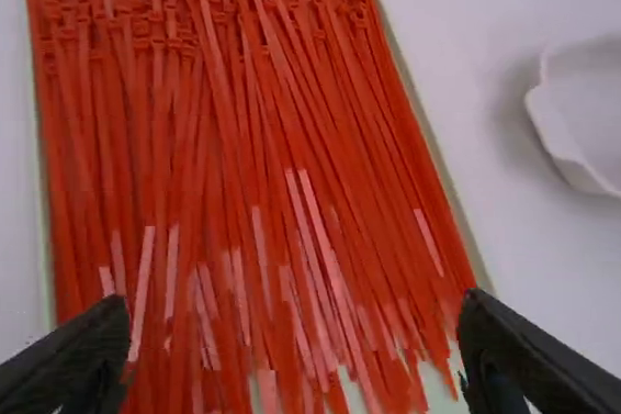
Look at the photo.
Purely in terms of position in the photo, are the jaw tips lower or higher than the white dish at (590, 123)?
The jaw tips are lower in the photo.

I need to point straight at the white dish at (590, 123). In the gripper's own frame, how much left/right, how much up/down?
The sideways and vertical offset from the gripper's axis to the white dish at (590, 123) is 25.9 cm to the right and 6.2 cm down.

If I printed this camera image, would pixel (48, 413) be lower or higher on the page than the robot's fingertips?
Pixel (48, 413) is lower in the camera image.

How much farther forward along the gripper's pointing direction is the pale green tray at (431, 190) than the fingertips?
The pale green tray at (431, 190) is 19.0 cm ahead.

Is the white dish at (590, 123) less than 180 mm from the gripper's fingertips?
no

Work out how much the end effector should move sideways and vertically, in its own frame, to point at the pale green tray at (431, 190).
The in-plane displacement from the gripper axis to the pale green tray at (431, 190) amounts to 9.7 cm to the right and 7.9 cm down.

